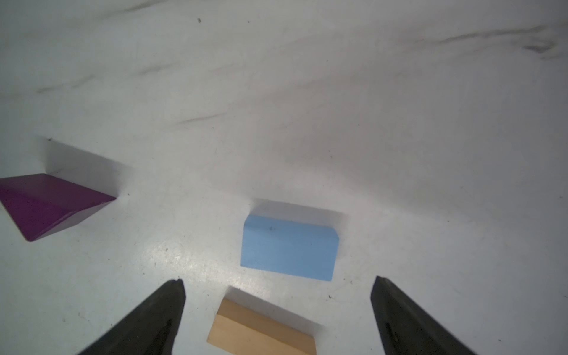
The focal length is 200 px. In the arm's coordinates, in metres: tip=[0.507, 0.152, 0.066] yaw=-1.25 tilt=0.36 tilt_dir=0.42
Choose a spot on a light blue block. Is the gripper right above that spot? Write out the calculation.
Light blue block: pixel (285, 247)
Going straight down, the gripper lands at: (282, 257)
Offset right in the picture ~ 0.001 m
Offset up in the picture ~ 0.007 m
Picture right, in the arm's axes = (cos(yaw), sin(yaw)) = (cos(-1.25), sin(-1.25)) = (0.315, -0.949)
Picture up, in the arm's axes = (-sin(yaw), cos(yaw)) = (0.949, 0.315)
Move = offset right * picture right + offset up * picture up = 0.001 * (0.315, -0.949) + 0.007 * (0.949, 0.315) = (0.007, 0.001) m
New position = tip + move = (0.507, 0.152) + (0.007, 0.001) = (0.514, 0.153) m
Distance to move = sqrt(0.007**2 + 0.001**2) = 0.007 m
Lined up (within 0.02 m)? 0.007 < 0.02, so yes
